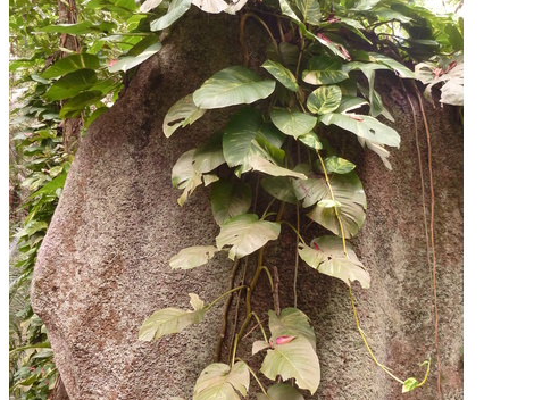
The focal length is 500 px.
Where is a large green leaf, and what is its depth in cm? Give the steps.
Location: (232, 89)
Edge pixels: (193, 96), (274, 82)
Apparent size = sqrt((274 - 193)^2 + (96 - 82)^2) = 82 px
Physical size ≈ 28.0 cm
Distance = focal length * physical size / apparent size = 500 * 28.0 / 82 = 170.7 cm
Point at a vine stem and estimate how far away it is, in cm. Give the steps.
Location: (349, 286)
Edge pixels: (317, 152), (401, 384)
Apparent size = sqrt((401 - 317)^2 + (384 - 152)^2) = 247 px
Physical size ≈ 76.2 cm
Distance = focal length * physical size / apparent size = 500 * 76.2 / 247 = 154.3 cm
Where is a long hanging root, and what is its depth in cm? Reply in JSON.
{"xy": [434, 313], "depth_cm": 204.7}
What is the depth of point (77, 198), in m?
2.12
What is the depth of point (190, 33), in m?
2.06
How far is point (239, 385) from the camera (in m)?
1.53
